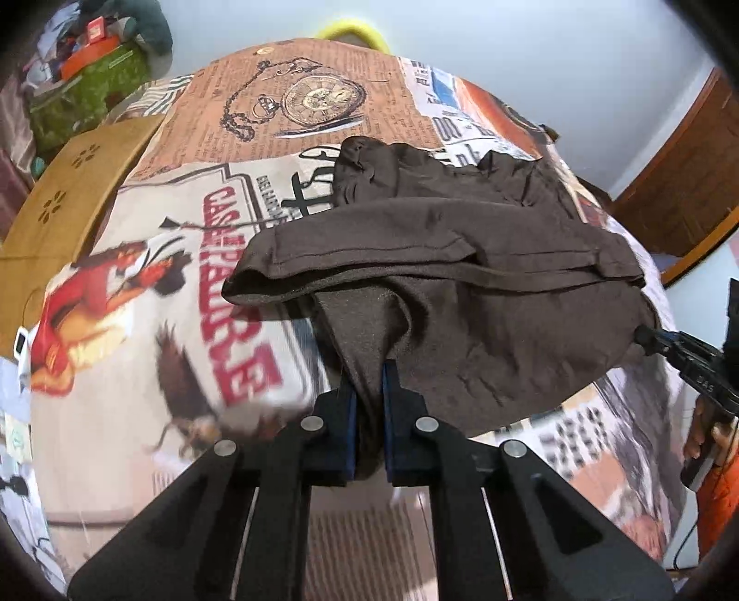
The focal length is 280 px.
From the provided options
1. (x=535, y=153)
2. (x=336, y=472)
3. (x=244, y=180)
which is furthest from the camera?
(x=535, y=153)

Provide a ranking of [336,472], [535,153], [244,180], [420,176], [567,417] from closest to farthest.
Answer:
[336,472], [567,417], [420,176], [244,180], [535,153]

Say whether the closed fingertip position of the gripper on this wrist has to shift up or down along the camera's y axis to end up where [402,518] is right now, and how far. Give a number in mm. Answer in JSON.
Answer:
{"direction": "down", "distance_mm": 66}

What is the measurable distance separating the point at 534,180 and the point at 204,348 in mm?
326

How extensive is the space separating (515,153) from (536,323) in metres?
0.270

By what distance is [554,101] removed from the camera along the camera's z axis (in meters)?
1.025

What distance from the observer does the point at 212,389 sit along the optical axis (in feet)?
0.431

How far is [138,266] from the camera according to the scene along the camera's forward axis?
0.169 meters

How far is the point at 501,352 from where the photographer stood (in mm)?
139

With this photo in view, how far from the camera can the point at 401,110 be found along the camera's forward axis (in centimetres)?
35.8

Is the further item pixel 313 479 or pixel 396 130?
pixel 396 130

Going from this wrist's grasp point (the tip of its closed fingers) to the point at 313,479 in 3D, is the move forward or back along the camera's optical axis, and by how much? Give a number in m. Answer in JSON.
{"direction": "back", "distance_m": 0.068}

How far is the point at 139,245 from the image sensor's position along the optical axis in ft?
0.614

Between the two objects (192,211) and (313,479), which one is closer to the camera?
(313,479)

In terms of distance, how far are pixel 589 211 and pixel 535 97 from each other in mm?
1355

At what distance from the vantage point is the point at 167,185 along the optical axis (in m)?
0.253

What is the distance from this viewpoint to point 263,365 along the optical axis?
139mm

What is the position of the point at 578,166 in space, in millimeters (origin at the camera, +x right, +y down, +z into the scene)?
(1437, -908, 1410)

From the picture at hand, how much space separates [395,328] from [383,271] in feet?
0.092

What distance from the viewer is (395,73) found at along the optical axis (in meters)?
0.417

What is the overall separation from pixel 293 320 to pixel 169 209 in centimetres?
22.3

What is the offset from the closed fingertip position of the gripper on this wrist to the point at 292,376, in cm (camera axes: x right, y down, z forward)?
(-4.0, 0.6, 0.9)

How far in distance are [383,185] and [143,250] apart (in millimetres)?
211

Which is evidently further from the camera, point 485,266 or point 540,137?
point 540,137

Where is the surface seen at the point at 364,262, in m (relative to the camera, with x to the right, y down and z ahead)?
(-0.003, -0.017, 0.136)

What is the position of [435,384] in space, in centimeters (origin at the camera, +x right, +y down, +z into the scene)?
(3.2, 4.2, 13.1)

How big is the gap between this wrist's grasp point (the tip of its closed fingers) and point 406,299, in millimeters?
39
